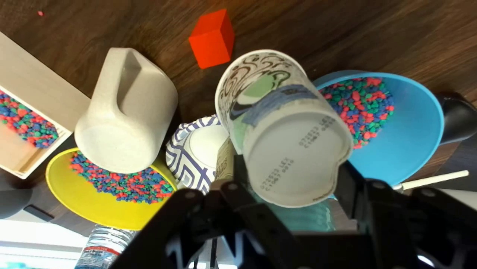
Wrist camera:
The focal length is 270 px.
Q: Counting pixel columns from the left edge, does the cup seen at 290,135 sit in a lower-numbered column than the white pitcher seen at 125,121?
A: No
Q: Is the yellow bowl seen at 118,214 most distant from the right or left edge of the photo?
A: Right
